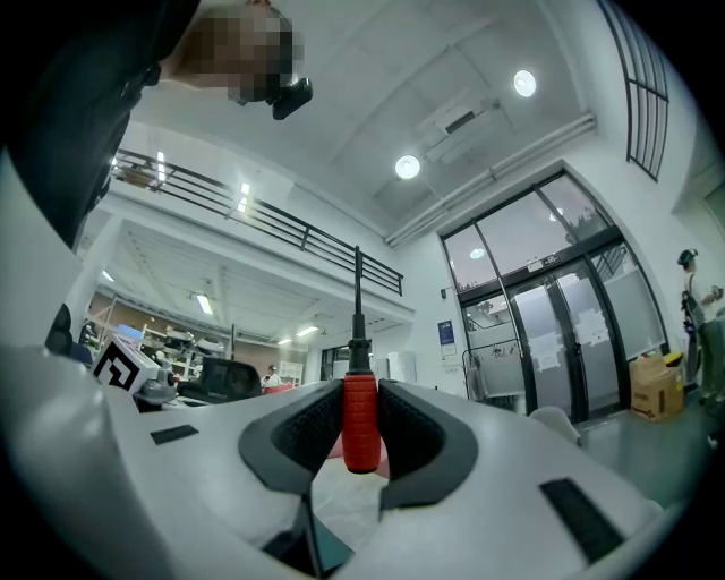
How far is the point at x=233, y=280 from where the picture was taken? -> The depth is 262.5 cm.
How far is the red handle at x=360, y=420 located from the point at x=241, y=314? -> It's about 488.8 cm.
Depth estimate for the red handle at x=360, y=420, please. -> About 9.4 cm.
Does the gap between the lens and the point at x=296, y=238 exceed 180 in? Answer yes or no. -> no
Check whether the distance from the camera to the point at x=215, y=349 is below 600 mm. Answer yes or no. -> no
